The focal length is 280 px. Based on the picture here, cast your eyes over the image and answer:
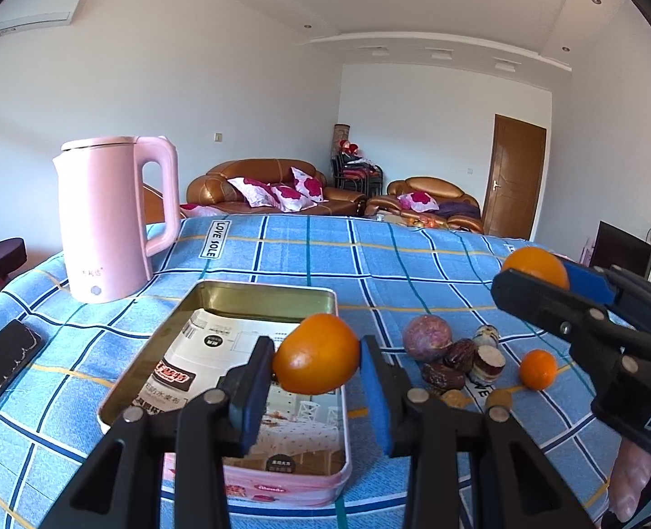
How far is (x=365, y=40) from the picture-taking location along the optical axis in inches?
115.21

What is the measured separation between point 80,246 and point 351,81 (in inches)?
192.69

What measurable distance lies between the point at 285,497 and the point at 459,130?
14.825 ft

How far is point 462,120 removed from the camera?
3.429 m

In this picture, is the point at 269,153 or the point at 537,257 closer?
the point at 537,257

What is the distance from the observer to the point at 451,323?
0.325 metres

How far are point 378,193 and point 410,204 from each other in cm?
98.8

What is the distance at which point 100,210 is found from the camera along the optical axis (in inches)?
9.99

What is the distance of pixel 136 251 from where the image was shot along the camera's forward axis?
0.314m

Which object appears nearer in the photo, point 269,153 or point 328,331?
point 328,331

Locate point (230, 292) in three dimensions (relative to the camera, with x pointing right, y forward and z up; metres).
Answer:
(-0.102, 0.285, -0.030)

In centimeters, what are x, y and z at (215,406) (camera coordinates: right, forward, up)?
(-3.2, 7.0, -4.2)

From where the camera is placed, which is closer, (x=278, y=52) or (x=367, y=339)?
(x=367, y=339)

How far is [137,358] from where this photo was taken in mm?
154

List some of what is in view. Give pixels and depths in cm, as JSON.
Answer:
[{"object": "blue checked cloth", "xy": [415, 262], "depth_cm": 46.1}, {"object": "pink kettle", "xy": [106, 221], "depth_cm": 26.3}, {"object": "small tangerine", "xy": [538, 370], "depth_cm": 20.3}, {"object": "orange", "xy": [315, 349], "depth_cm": 10.4}, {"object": "open pink tin", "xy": [269, 288], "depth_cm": 28.0}, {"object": "purple passion fruit", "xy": [427, 338], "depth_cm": 23.7}]

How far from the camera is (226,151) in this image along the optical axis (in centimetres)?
260.1

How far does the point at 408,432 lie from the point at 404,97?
15.396ft

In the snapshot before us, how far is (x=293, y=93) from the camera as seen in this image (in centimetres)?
319.1
